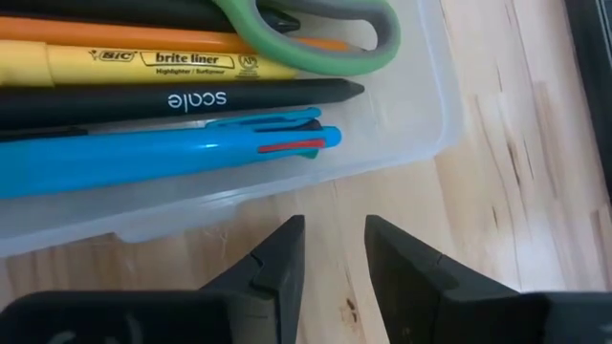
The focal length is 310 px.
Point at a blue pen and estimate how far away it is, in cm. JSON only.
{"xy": [163, 156], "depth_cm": 8.6}
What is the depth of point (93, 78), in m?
0.081
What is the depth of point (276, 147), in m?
0.103
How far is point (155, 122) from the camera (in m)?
0.097
